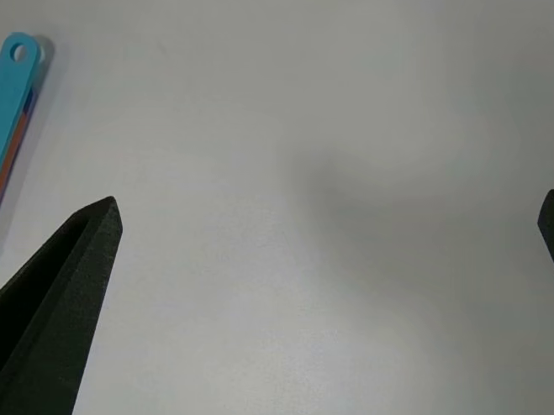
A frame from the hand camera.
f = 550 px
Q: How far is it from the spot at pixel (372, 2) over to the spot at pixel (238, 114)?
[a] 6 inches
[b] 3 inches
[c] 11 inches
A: b
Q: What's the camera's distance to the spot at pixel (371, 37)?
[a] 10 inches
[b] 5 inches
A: a
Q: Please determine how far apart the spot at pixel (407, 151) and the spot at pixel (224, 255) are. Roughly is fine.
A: 4 inches
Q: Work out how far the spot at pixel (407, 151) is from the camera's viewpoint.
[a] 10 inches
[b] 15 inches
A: a
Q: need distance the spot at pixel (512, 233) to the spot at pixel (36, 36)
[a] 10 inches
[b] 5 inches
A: a
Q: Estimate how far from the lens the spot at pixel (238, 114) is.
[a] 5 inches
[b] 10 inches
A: b
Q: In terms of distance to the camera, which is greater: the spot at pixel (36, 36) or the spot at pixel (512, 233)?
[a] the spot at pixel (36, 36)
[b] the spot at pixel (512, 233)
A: a
